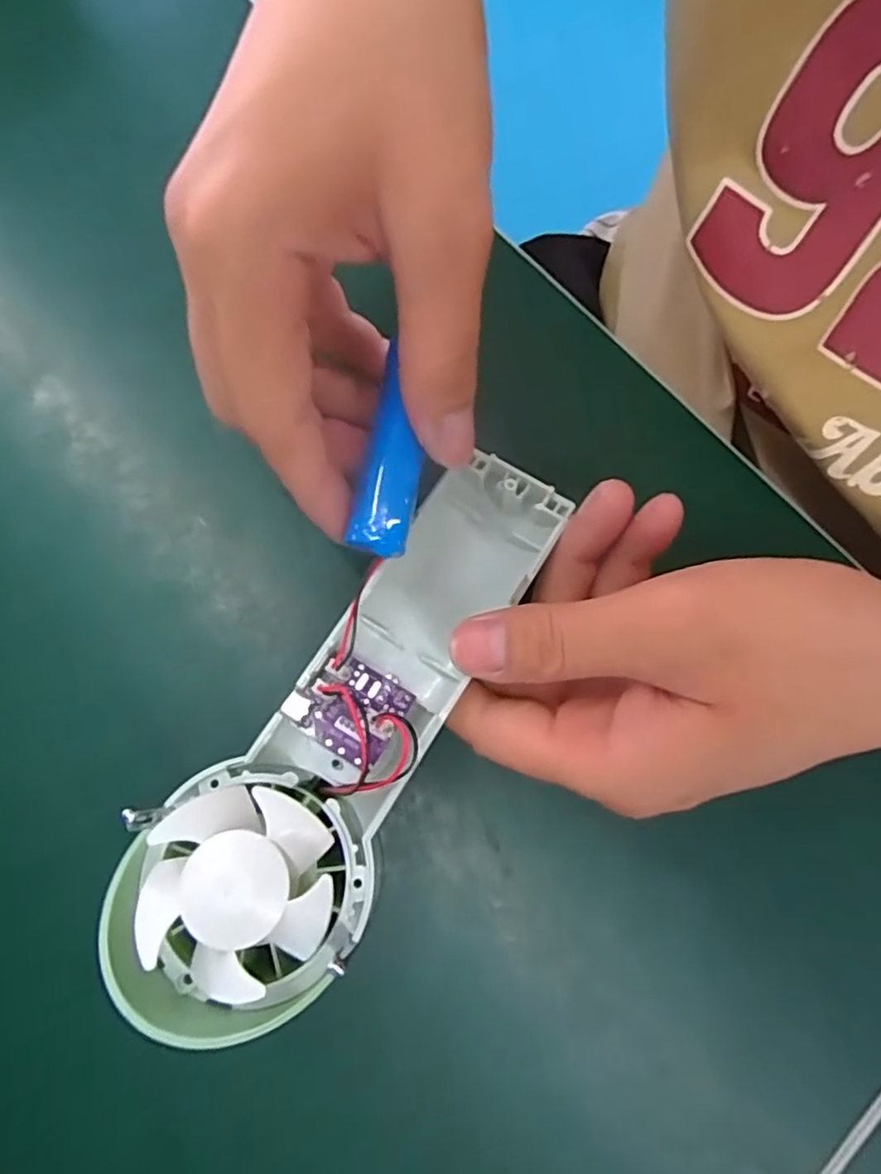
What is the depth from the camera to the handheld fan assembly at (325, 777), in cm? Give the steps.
Opposite edges: (480, 451), (185, 1050)
Actual size across the line of sight ~ 19.0 cm
Apparent size = sqrt((480 - 185)**2 + (1050 - 451)**2) = 668 px
Focal length ~ 660 px
Depth = focal length * actual size / apparent size = 660 * 19.0 / 668 = 18.8 cm
